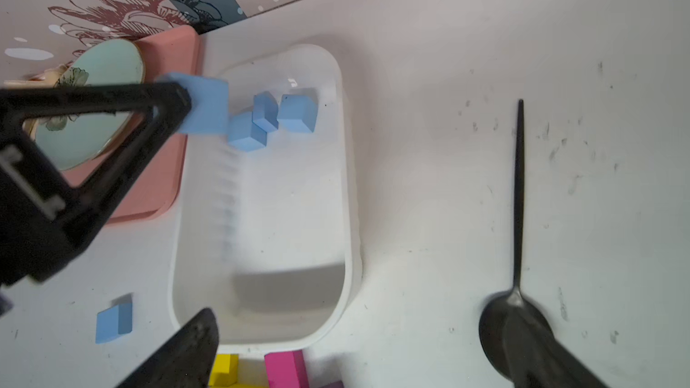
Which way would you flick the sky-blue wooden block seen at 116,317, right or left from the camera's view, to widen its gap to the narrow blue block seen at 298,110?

left

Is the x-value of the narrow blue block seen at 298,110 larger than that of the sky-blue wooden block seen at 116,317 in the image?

yes

